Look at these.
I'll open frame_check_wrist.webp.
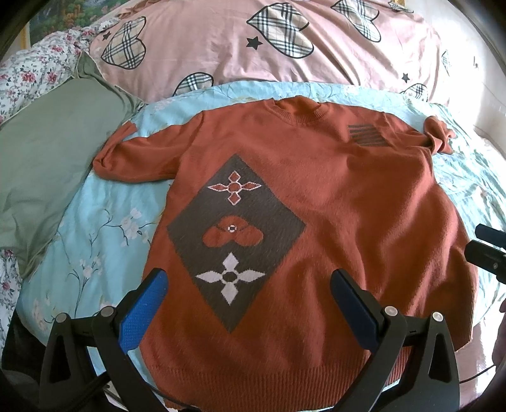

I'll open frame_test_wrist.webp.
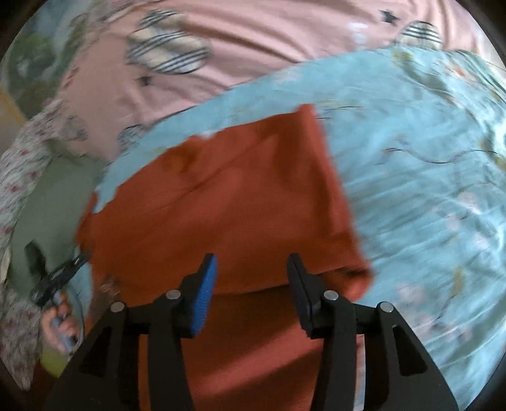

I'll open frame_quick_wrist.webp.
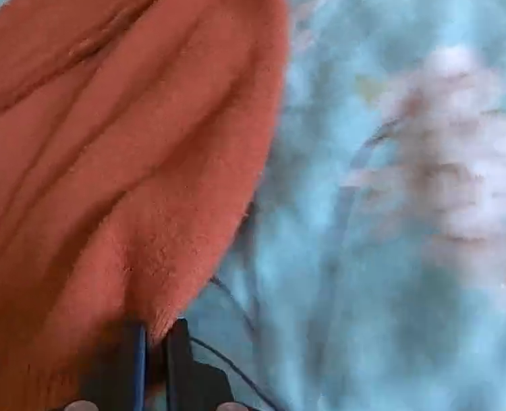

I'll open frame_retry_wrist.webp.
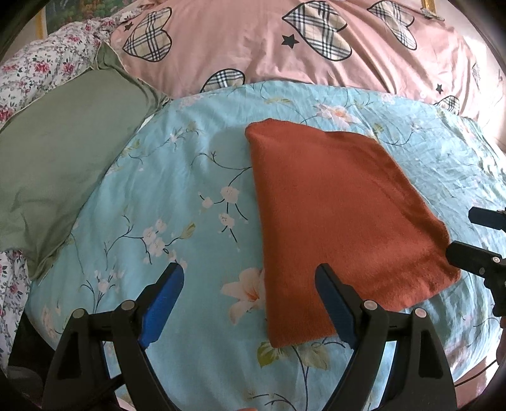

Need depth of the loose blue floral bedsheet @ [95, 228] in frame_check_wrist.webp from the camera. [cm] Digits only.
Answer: 25.5
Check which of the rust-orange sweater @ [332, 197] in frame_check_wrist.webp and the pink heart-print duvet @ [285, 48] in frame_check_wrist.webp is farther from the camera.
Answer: pink heart-print duvet
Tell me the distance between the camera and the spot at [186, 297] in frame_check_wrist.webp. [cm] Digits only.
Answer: 18.2
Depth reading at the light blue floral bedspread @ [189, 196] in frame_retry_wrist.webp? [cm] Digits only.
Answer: 28.1
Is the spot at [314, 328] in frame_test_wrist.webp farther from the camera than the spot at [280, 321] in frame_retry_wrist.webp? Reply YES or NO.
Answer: NO
